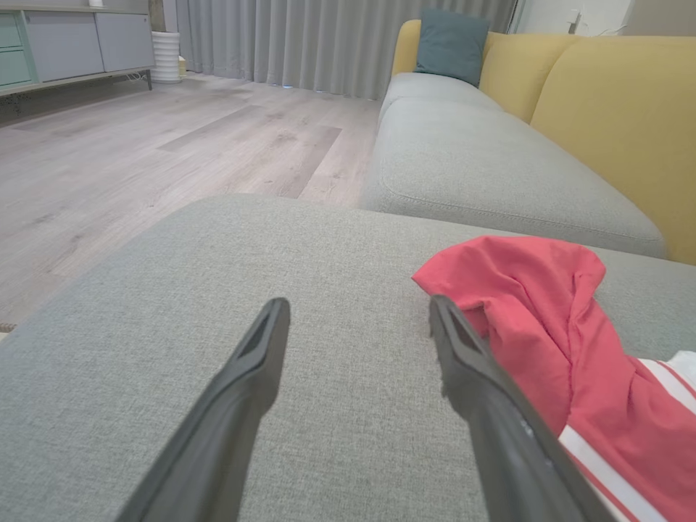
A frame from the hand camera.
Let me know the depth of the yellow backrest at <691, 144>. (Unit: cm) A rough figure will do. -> About 64 centimetres
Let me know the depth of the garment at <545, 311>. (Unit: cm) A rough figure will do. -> About 23 centimetres
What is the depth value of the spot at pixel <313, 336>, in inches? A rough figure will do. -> About 10 inches
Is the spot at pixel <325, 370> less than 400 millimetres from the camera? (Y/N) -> Y
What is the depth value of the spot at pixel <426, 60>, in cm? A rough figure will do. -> About 241 centimetres
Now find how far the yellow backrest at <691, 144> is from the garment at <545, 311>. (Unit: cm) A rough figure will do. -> About 71 centimetres
